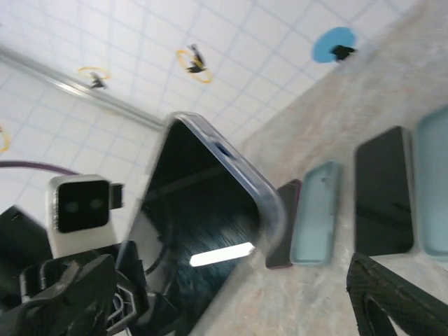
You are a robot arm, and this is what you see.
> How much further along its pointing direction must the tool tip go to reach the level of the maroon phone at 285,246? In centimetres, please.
25.6 centimetres
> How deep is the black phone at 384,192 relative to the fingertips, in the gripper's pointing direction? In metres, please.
0.184 metres
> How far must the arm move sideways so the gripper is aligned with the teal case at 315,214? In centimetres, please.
right by 12.2 centimetres
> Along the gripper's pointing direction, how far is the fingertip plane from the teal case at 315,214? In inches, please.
10.1 inches
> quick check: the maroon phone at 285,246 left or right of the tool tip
right
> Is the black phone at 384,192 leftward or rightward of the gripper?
right
